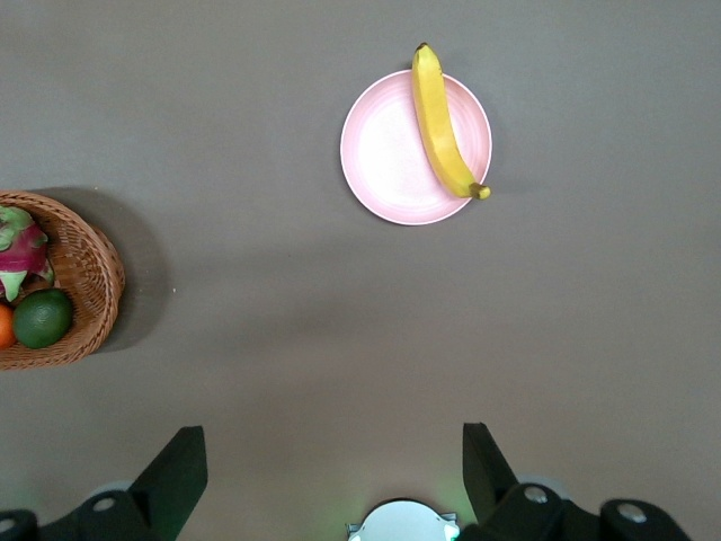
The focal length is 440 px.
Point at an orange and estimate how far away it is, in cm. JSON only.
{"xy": [6, 312], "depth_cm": 58.8}
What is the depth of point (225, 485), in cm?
71.9
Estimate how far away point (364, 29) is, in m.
0.555
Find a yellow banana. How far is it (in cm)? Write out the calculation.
Location: (448, 166)
Opposite edges: (413, 58), (467, 196)
Size in the image = sqrt((467 - 413)**2 + (196 - 58)**2) = 148 px
Actual size ~ 17.8 cm
Depth = focal length * actual size / size in the image = 440 * 17.8 / 148 = 52.9 cm
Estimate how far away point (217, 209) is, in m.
0.616
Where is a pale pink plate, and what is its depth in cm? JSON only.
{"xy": [386, 168], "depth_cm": 58.7}
